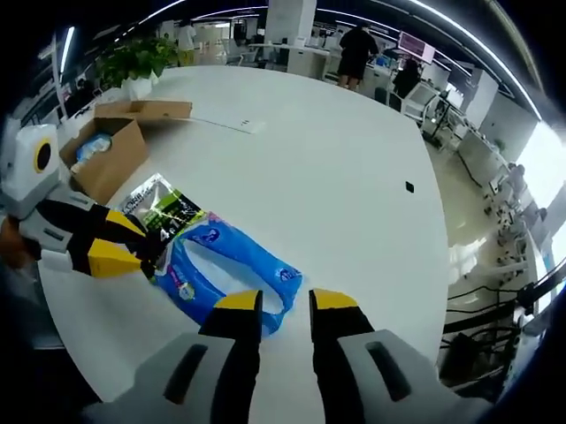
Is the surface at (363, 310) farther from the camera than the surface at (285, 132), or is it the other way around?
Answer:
The surface at (285, 132).
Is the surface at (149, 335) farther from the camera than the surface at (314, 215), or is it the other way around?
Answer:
The surface at (314, 215).
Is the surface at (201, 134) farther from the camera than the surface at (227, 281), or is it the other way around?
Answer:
The surface at (201, 134).
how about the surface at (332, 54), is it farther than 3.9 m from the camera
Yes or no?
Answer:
No.
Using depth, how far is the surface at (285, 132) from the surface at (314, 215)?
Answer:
~0.216 m.
